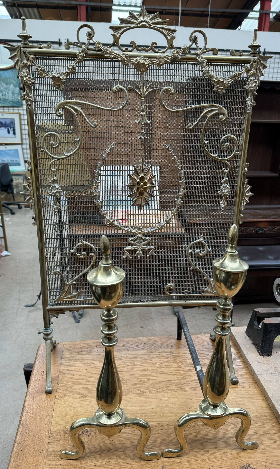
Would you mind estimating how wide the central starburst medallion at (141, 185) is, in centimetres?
Just about 6.1 cm.

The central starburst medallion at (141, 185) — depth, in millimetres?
About 867 mm from the camera.

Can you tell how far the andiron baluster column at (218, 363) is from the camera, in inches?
That's 27.3 in.

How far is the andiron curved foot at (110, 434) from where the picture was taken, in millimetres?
The andiron curved foot at (110, 434) sits about 719 mm away.

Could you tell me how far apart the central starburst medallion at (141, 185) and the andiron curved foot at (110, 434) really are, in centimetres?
It comes to 49.0 cm.

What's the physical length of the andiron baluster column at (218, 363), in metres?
0.407 m, roughly.

